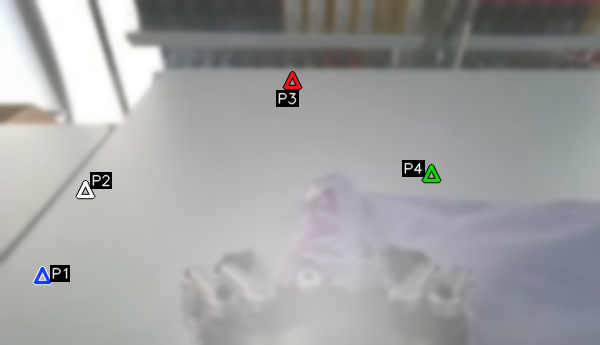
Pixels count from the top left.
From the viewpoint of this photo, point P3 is 49.9 cm away.
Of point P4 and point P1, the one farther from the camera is point P4.
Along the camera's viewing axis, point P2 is 28.3 cm out.
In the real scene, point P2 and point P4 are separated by 31.2 cm, point to point.
